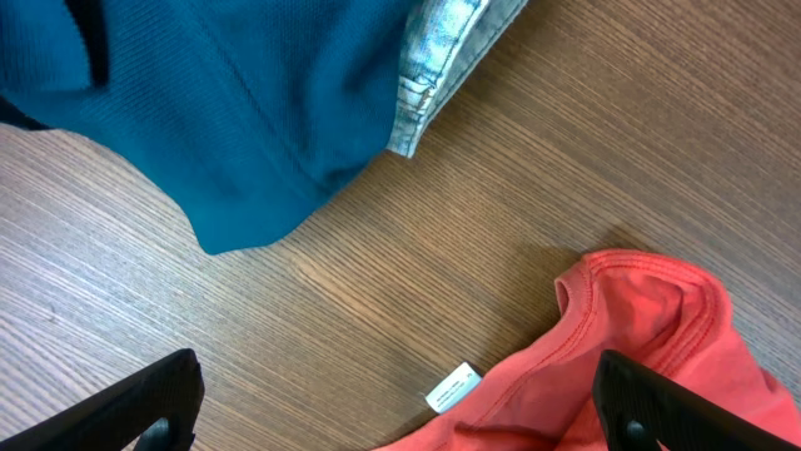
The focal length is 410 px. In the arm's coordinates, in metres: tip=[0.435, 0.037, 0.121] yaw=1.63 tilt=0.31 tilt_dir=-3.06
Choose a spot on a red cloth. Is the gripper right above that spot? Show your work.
Red cloth: pixel (643, 305)
Where the gripper would land: (400, 254)
Offset right in the image ~ 0.132 m
Offset up in the image ~ -0.025 m
Image right, in the arm's axes = (cos(yaw), sin(yaw)) = (cos(1.63), sin(1.63)) = (-0.059, 0.998)
Image up, in the arm's axes = (-sin(yaw), cos(yaw)) = (-0.998, -0.059)
Move = offset right * image right + offset up * image up = 0.132 * (-0.059, 0.998) + (-0.025) * (-0.998, -0.059) = (0.017, 0.133) m
New position = tip + move = (0.435, 0.037) + (0.017, 0.133) = (0.452, 0.170) m
Length of the move = sqrt(0.017**2 + 0.133**2) = 0.134 m
Lined up (within 0.02 m)? 0.134 >= 0.02, so no
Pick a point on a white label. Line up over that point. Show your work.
White label: pixel (459, 382)
Where the gripper would land: (400, 254)
Offset right in the image ~ 0.035 m
Offset up in the image ~ -0.075 m
Image right, in the arm's axes = (cos(yaw), sin(yaw)) = (cos(1.63), sin(1.63)) = (-0.059, 0.998)
Image up, in the arm's axes = (-sin(yaw), cos(yaw)) = (-0.998, -0.059)
Move = offset right * image right + offset up * image up = 0.035 * (-0.059, 0.998) + (-0.075) * (-0.998, -0.059) = (0.073, 0.039) m
New position = tip + move = (0.435, 0.037) + (0.073, 0.039) = (0.508, 0.076) m
Length of the move = sqrt(0.073**2 + 0.039**2) = 0.083 m
Lined up before the move (within 0.02 m)? 0.083 >= 0.02, so no
